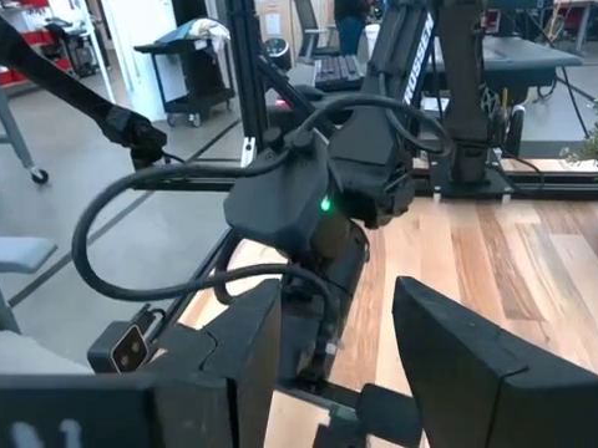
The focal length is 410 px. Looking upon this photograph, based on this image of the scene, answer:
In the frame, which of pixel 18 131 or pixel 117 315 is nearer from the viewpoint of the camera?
pixel 117 315

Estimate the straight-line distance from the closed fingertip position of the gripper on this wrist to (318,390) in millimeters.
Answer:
177

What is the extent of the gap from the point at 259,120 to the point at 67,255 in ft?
6.44

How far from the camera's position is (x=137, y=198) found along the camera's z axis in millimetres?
2810

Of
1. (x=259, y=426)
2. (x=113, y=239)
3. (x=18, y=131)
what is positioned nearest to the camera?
(x=259, y=426)

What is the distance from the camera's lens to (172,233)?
235.3 centimetres

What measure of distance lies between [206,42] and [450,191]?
138.21 inches

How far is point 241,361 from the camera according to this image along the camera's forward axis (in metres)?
0.06

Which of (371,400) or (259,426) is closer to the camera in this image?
(259,426)

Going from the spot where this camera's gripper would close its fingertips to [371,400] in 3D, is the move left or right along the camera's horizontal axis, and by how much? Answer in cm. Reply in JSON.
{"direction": "right", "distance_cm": 3.3}

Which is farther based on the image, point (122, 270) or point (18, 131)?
point (18, 131)

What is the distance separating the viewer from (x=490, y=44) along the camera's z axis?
1.17 m

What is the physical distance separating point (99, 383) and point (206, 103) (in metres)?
3.97

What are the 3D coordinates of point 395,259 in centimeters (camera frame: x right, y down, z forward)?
(12.9, 4.8, 54.1)

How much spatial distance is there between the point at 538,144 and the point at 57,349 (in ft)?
10.74

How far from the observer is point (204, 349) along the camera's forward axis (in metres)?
0.07

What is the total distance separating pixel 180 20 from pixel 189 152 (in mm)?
1420

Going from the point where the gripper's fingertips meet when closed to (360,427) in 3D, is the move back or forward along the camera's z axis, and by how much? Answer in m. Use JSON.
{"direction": "forward", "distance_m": 0.126}

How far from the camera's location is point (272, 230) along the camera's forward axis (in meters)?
0.23

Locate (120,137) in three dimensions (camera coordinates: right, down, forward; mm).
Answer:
(-331, -160, 744)

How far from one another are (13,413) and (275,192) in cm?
20.7

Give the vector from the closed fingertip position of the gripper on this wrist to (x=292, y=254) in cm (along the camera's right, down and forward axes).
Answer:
(-1.5, -0.1, 13.5)

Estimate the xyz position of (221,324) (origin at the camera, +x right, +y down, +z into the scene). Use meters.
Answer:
(-0.015, 0.019, 0.077)

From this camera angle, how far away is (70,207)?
2713 mm

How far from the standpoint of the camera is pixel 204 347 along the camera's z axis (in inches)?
2.67

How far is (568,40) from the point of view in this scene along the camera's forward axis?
509.7cm

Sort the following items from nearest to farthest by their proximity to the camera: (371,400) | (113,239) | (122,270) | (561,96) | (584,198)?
(371,400) → (584,198) → (122,270) → (113,239) → (561,96)
